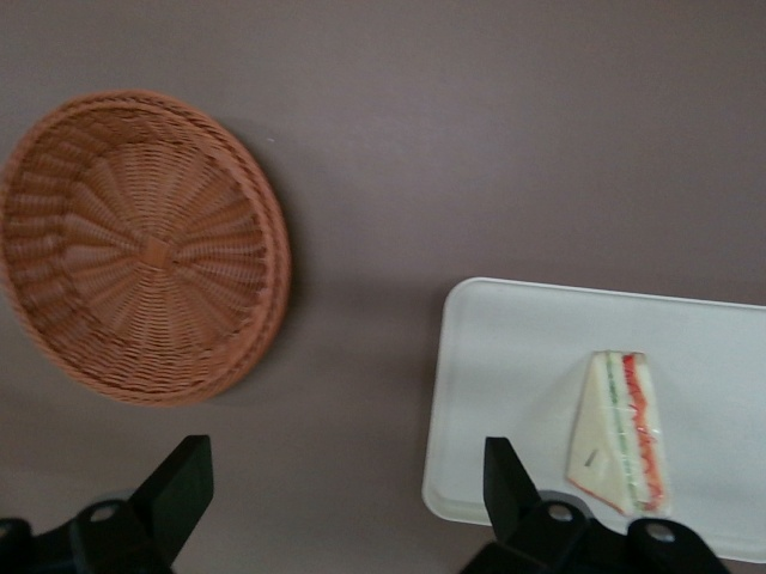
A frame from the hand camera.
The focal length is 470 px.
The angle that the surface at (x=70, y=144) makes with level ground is 59 degrees.
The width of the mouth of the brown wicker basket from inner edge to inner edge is 27.2 centimeters.
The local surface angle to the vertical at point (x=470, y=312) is 86 degrees.
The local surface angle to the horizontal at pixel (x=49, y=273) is 56 degrees.
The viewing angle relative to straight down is 12 degrees.
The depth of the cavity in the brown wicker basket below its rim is 4.5 centimeters.
